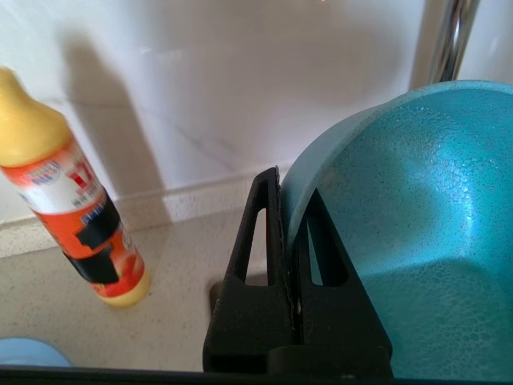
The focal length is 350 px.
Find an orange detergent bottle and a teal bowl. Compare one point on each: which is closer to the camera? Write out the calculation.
Orange detergent bottle: at (64, 197), depth ~ 25.8 cm
Teal bowl: at (444, 229), depth ~ 17.5 cm
Depths: 17.5 < 25.8
Closer: teal bowl
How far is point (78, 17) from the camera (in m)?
0.305
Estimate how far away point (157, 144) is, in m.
0.390
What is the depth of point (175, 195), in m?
0.429
